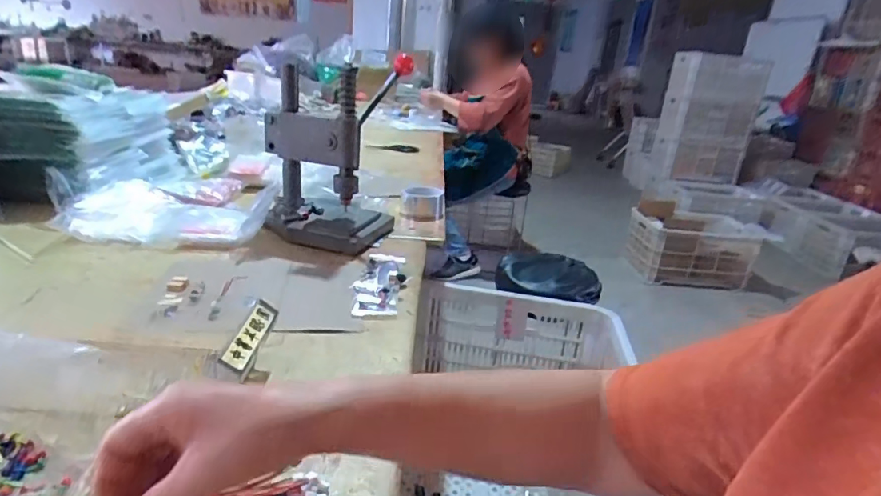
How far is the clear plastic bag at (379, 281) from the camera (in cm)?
75.2
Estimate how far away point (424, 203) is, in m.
1.08
